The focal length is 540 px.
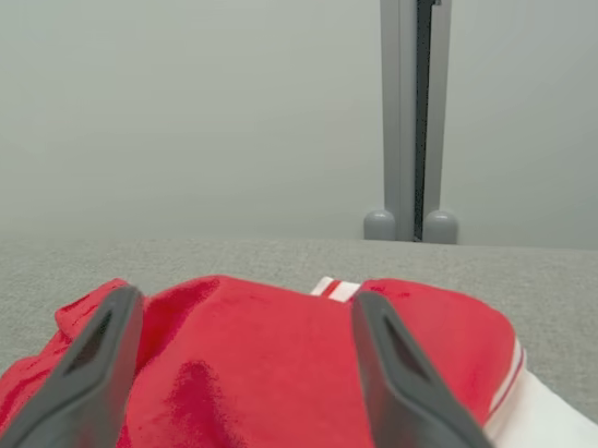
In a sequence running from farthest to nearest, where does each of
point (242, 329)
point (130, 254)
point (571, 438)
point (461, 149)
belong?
1. point (461, 149)
2. point (130, 254)
3. point (571, 438)
4. point (242, 329)

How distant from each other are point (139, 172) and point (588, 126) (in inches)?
21.05

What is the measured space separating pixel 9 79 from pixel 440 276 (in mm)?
660

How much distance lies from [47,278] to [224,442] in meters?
0.283

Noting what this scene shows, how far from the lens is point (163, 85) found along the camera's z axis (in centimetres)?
66.2

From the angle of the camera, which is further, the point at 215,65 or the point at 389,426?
the point at 215,65

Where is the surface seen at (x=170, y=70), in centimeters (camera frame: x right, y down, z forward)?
(-15.5, -18.4, 65.1)

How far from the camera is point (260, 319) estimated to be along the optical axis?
0.162 m

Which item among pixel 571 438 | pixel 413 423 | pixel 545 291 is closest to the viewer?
pixel 413 423

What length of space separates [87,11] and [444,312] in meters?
0.605

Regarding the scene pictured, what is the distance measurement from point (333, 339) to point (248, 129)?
1.698 feet

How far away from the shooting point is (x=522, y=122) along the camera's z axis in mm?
578

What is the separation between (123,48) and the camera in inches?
25.74

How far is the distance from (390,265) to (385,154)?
0.996ft

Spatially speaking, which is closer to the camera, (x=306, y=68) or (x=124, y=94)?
(x=306, y=68)

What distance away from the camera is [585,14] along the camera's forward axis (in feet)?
1.706

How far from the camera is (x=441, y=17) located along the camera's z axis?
0.556 m

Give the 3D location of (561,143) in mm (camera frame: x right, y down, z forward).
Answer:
(267, -81, 576)

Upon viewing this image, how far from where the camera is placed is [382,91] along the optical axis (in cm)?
60.0

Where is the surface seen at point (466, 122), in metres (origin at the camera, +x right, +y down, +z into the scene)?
(0.176, -0.106, 0.594)

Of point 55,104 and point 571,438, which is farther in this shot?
point 55,104

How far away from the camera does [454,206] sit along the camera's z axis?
63.9 cm

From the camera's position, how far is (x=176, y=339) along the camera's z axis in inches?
6.20
